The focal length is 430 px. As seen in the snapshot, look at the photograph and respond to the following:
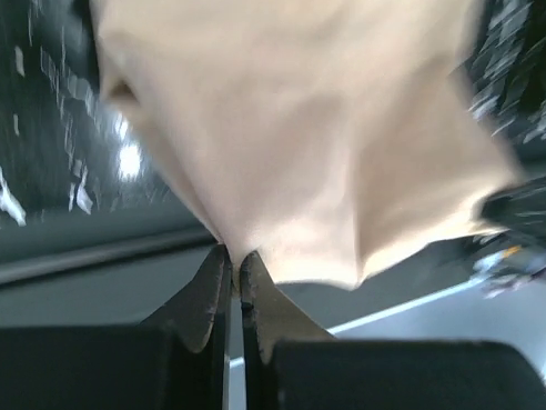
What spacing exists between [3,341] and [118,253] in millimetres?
236

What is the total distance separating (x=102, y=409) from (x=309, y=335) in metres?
0.054

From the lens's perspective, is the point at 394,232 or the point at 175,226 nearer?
the point at 394,232

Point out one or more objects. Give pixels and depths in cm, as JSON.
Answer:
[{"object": "cloth", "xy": [297, 100], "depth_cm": 25.3}]

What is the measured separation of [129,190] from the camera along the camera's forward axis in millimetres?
239

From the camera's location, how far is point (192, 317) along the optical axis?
0.282ft

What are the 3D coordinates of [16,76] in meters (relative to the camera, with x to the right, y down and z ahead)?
(-0.115, -0.058, 0.185)

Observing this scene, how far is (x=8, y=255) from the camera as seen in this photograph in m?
0.223

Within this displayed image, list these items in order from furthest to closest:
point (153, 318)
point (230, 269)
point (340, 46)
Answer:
point (340, 46) > point (230, 269) > point (153, 318)

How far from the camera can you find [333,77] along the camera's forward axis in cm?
25.7

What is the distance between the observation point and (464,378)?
3.3cm

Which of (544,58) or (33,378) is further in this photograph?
(544,58)

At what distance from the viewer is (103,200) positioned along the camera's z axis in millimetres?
235

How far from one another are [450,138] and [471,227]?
49mm

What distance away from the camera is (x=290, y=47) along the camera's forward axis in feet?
0.784

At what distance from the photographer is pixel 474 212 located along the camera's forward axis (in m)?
0.225

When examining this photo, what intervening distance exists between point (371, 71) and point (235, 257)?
0.178 m

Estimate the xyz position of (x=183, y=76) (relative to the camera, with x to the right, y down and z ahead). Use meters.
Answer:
(-0.045, -0.065, 0.215)
